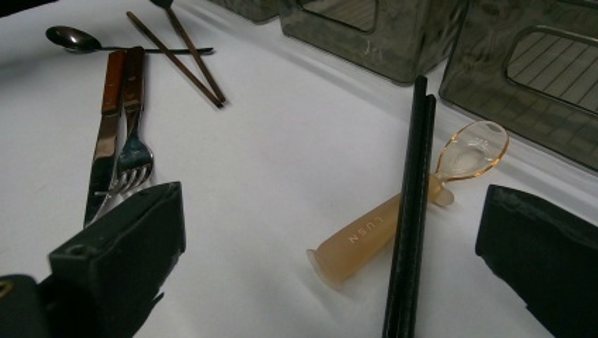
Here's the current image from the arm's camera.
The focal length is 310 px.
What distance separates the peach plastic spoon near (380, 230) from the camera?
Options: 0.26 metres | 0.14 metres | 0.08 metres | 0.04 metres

0.14 metres

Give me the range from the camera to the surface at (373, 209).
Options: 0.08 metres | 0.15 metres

0.15 metres

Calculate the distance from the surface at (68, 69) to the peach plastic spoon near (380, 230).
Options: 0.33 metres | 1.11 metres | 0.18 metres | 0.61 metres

0.33 metres

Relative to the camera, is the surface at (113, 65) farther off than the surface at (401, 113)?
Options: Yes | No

Yes

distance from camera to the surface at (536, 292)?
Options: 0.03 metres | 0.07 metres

0.07 metres

